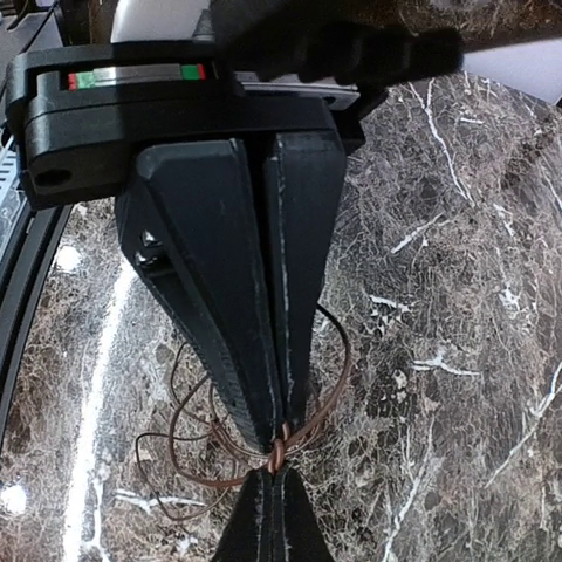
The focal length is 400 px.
**Question:** What planar move lines the claw up with the knot at (276, 457), no forward motion?
**Answer:** Right by 0.1 inches, up by 0.3 inches.

**Question:** What depth would a depth sensor at the camera report for the knot at (276, 457)?
**Answer:** 3.6 inches.

